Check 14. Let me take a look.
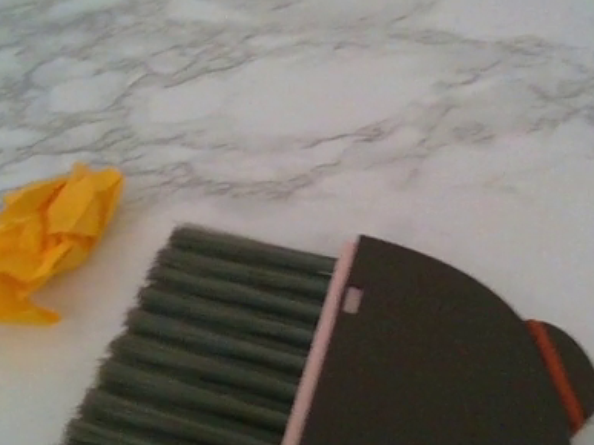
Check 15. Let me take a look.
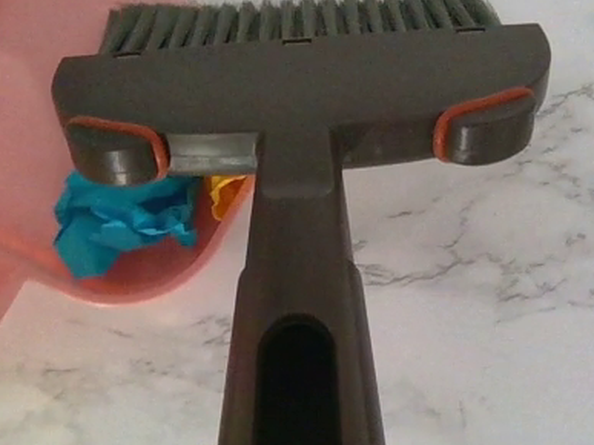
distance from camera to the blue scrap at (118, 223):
21 cm
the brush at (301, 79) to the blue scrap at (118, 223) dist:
9 cm
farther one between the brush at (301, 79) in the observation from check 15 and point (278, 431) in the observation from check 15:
the brush at (301, 79) in the observation from check 15
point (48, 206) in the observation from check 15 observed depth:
24 cm
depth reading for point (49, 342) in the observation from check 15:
23 cm
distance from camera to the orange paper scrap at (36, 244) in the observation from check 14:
17 cm
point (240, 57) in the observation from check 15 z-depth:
17 cm
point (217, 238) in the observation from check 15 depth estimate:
23 cm
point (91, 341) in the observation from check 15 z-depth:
23 cm
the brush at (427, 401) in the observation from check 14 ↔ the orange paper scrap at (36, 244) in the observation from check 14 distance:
11 cm
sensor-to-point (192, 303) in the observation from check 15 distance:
23 cm
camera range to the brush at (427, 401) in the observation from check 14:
14 cm
